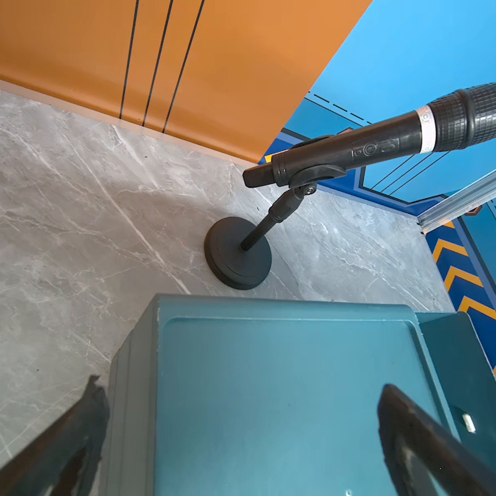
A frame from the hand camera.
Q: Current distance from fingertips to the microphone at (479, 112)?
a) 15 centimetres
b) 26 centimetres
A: b
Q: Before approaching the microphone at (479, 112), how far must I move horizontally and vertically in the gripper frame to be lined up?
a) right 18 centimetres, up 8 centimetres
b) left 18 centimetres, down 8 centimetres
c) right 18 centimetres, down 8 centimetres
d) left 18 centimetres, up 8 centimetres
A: a
